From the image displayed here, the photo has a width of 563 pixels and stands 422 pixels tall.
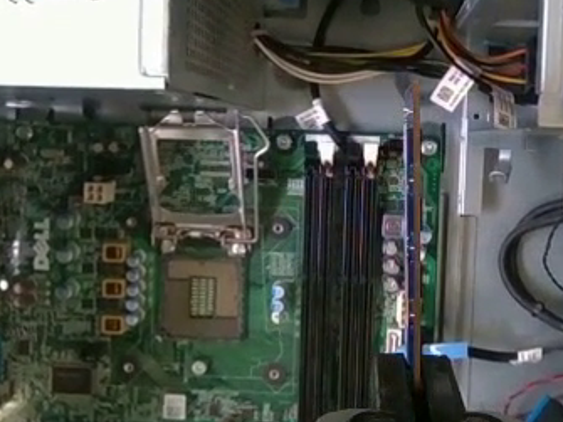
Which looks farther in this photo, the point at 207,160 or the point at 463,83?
the point at 207,160

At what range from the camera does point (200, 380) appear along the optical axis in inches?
13.92

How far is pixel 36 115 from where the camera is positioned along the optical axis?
355 millimetres

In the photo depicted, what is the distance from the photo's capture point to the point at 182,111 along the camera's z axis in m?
0.31

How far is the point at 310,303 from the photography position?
33.5 cm

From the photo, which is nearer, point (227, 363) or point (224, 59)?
point (224, 59)

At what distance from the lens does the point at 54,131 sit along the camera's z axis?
351 mm

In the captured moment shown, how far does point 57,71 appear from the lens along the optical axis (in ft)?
0.65

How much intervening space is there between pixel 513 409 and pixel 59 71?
272mm

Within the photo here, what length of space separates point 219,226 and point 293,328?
6.4 cm

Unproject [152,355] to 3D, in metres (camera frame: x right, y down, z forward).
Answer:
(-0.065, 0.073, 0.356)

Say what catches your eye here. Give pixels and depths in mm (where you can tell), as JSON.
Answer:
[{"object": "ram", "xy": [415, 247]}, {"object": "processor socket", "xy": [202, 298], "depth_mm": 347}]

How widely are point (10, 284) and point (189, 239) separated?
96mm

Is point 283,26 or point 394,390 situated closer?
point 394,390

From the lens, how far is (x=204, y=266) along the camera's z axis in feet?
1.13

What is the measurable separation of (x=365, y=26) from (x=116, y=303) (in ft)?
0.62

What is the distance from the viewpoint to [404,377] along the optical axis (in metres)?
0.15

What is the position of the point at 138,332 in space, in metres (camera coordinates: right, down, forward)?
(-0.072, 0.061, 0.355)
